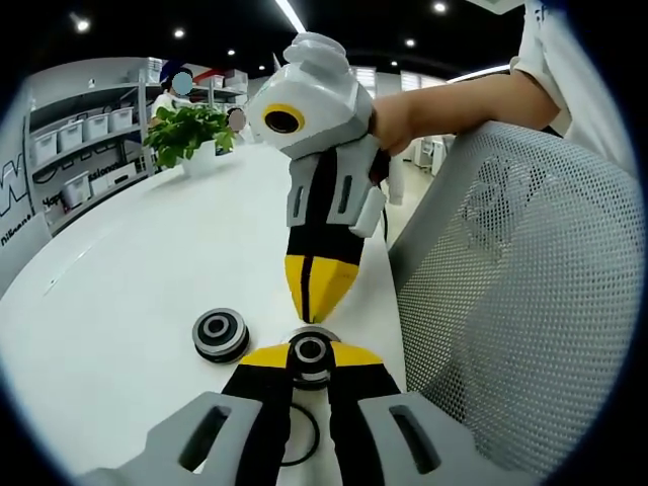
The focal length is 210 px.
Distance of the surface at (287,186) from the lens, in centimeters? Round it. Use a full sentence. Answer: Seen from the camera, the surface at (287,186) lies at a depth of 47 cm.
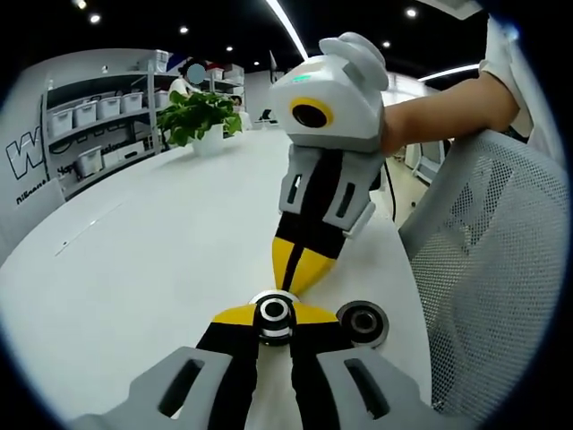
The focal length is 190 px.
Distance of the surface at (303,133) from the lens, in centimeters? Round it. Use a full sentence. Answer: Seen from the camera, the surface at (303,133) lies at a depth of 13 cm.
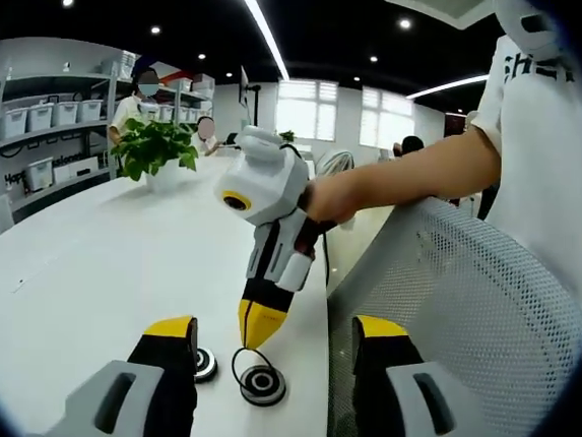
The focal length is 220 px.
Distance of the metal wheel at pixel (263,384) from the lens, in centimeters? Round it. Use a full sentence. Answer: Seen from the camera, the metal wheel at pixel (263,384) lies at a depth of 15 cm.
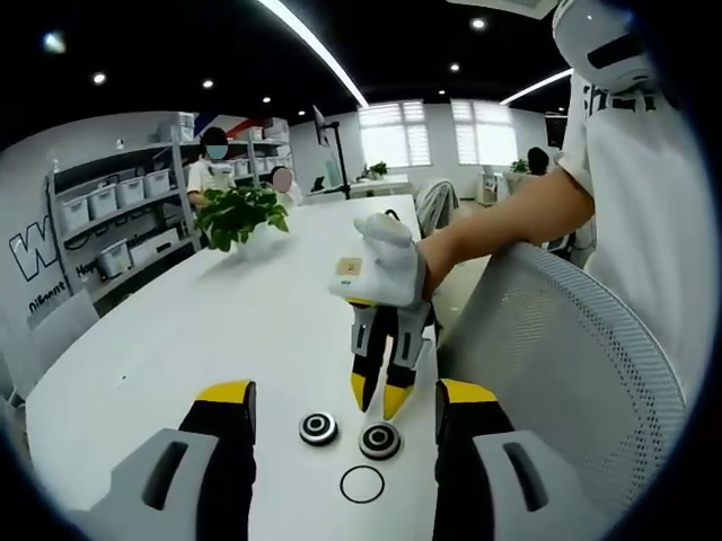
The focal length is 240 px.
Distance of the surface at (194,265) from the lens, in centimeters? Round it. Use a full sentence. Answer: Seen from the camera, the surface at (194,265) lies at a depth of 92 cm.
